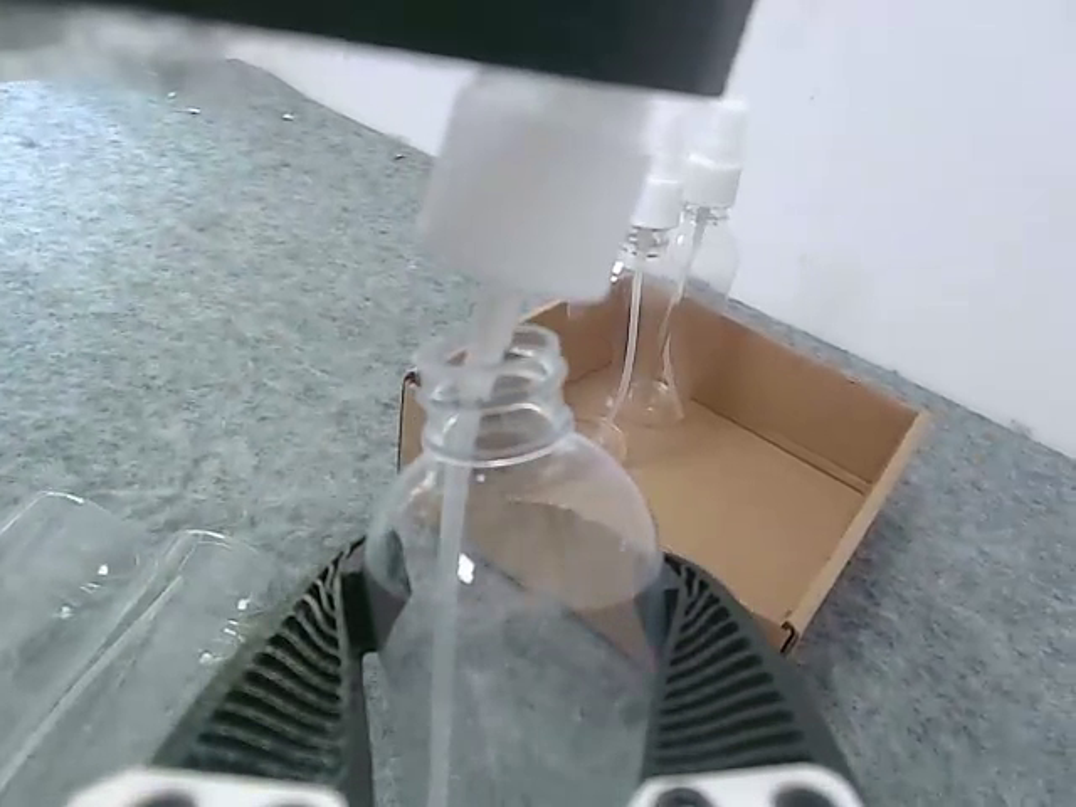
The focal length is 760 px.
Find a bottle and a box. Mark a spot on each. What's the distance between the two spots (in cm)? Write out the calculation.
Bottle: at (543, 705), depth: about 11.4 cm
Box: at (767, 486), depth: about 35.4 cm
Offset in the image plane: about 10.1 cm
Depth offset = 35.4 - 11.4 = 24.0 cm
Straight-line distance = sqrt(offset in the image plane^2 + depth offset^2) = sqrt(10.1^2 + 24.0^2) = 26.0 cm
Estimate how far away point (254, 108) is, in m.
0.64
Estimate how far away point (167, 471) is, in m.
0.29
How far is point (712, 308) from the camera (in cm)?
36.2
